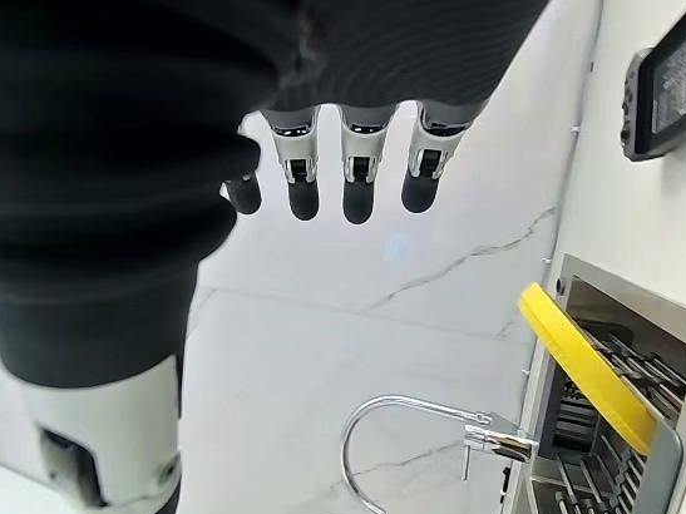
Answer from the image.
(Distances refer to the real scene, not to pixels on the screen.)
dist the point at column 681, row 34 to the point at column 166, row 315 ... 328 mm
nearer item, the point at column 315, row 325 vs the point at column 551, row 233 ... the point at column 551, row 233
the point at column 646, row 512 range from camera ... 258 mm
